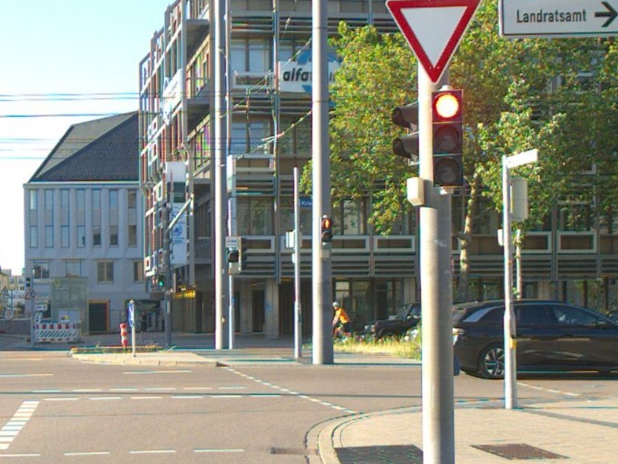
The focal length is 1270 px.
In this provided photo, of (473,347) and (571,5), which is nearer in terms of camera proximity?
(571,5)

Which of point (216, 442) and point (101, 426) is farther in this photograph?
point (101, 426)

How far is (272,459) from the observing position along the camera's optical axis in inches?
495

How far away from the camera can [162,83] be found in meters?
77.1

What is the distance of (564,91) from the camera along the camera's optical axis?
6014 cm

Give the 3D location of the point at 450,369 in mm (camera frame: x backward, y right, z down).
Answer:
(-27574, 3007, 2803)

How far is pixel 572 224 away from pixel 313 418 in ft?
154

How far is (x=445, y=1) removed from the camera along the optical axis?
11.5m

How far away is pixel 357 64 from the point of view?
6185 centimetres

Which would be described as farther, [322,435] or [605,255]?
[605,255]

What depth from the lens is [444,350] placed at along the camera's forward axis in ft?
85.1

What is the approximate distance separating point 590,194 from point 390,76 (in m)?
11.8

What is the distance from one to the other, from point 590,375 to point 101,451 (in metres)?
15.8

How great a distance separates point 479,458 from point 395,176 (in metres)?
55.4

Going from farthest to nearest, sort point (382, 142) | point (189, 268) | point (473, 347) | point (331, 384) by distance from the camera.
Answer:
point (189, 268)
point (382, 142)
point (473, 347)
point (331, 384)

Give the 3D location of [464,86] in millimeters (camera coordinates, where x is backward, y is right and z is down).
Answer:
(-57650, 6755, -6108)

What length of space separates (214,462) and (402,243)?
5694 cm

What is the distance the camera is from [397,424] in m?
16.0

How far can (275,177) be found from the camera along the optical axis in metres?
66.3

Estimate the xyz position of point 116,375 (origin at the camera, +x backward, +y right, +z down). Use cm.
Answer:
(-2555, -390, 277)

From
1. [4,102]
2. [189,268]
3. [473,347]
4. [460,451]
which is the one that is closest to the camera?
[460,451]

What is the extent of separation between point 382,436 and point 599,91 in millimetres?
58485

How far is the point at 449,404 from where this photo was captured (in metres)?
19.5
